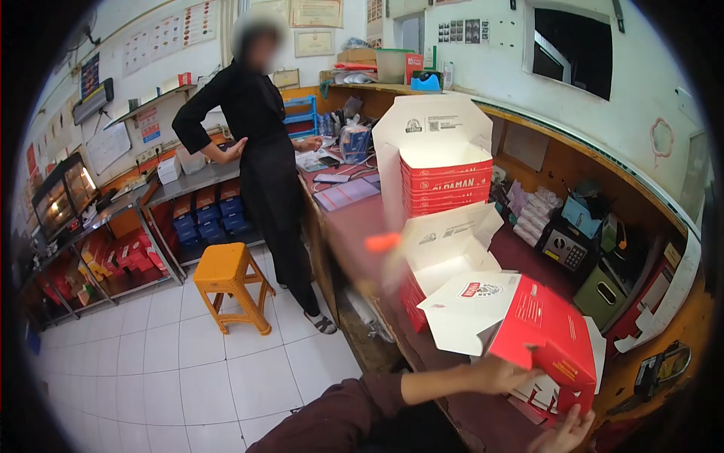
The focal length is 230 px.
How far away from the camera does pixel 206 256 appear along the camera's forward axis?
105.6 centimetres

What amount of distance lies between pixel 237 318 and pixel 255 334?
0.23 metres

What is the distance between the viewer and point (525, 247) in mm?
692

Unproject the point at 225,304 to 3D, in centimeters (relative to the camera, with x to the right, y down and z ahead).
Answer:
(-99.7, 46.9, 137.8)

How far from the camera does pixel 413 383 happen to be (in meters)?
0.29

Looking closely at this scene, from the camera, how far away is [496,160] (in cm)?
91.4

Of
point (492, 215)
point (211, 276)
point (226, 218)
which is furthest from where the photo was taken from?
point (226, 218)

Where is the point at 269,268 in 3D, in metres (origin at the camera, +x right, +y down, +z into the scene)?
(-0.784, 0.242, 1.741)

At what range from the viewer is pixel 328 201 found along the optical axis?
0.88 m

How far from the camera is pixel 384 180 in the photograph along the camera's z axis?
1.719 feet

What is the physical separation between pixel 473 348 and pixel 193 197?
82.19 inches

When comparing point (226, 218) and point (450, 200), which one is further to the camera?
point (226, 218)

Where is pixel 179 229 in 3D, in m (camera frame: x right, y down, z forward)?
(-1.558, -0.071, 1.471)

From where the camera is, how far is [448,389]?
0.835 ft

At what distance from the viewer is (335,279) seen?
52.18 inches

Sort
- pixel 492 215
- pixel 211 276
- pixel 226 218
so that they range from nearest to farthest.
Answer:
pixel 492 215
pixel 211 276
pixel 226 218

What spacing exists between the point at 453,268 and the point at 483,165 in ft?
0.74

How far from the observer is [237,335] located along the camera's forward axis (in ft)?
4.04

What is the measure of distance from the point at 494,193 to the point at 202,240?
6.969 ft

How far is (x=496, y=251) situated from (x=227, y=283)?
118.7cm

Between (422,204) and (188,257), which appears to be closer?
(422,204)

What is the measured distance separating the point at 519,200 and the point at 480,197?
52.0 cm

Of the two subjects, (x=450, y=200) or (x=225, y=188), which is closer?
(x=450, y=200)
